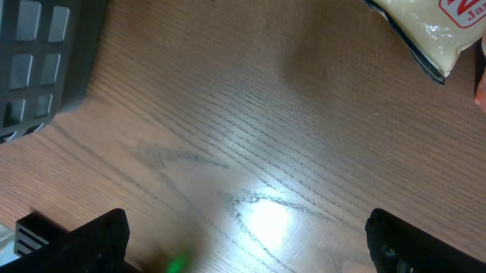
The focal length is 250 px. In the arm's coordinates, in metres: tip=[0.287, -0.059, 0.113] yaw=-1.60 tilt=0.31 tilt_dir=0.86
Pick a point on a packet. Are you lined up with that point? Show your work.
Packet: pixel (439, 26)
Where the gripper would land: (278, 139)
Offset right in the image: about 0.088 m
Offset up in the image: about 0.083 m
Image right, in the arm's axes = (cos(yaw), sin(yaw)) = (cos(-1.60), sin(-1.60)) = (-0.029, -1.000)
Image up, in the arm's axes = (-sin(yaw), cos(yaw)) = (1.000, -0.029)
Move = offset right * image right + offset up * image up = 0.088 * (-0.029, -1.000) + 0.083 * (1.000, -0.029) = (0.080, -0.090) m
Target = tip + move = (0.287, -0.059) + (0.080, -0.090) = (0.367, -0.149) m
Length of the move = sqrt(0.080^2 + (-0.090)^2) = 0.120 m
Lined up (within 0.02 m)? 0.120 >= 0.02, so no
